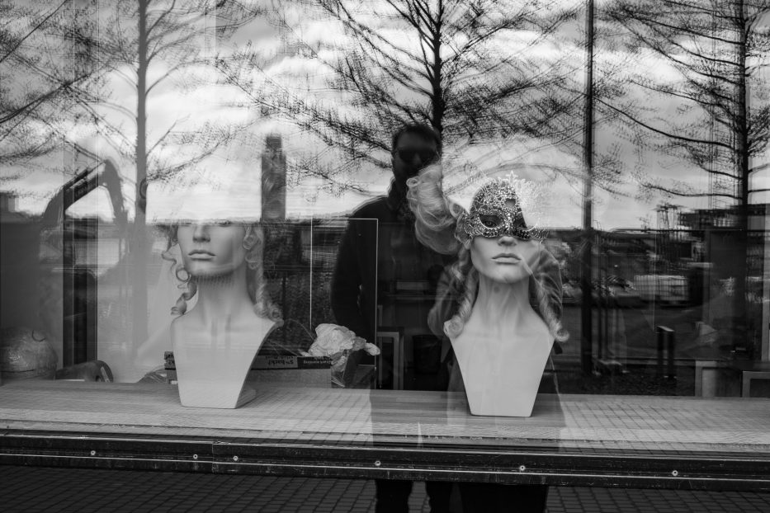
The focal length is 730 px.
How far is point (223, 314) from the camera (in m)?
1.527
